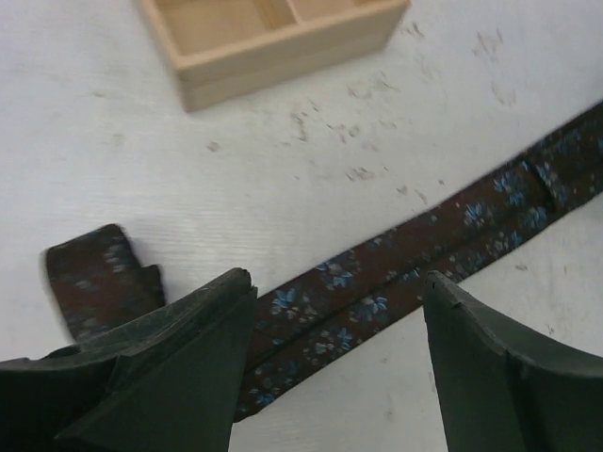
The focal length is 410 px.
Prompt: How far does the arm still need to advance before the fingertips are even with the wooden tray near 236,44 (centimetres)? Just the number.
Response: 14.4

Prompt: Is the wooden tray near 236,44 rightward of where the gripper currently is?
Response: No

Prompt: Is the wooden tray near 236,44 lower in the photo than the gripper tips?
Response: No

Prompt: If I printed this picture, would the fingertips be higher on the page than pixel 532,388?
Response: Yes

